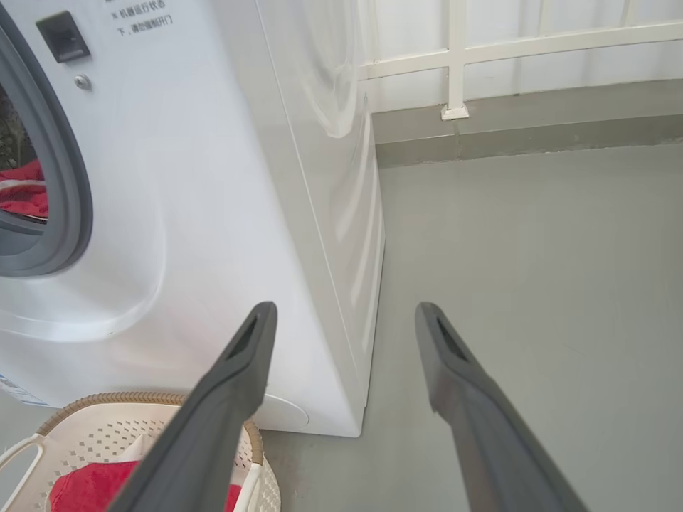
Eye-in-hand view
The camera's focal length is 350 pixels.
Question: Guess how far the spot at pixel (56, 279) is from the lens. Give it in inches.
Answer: Approximately 13 inches.

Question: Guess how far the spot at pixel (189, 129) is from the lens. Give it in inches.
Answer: Approximately 7 inches.

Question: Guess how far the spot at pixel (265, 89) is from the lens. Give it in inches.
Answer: Approximately 8 inches.

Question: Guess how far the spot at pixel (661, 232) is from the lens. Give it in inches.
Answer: Approximately 25 inches.

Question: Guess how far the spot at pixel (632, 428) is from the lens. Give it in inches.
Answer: Approximately 15 inches.

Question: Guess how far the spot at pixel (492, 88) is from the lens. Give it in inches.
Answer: Approximately 44 inches.

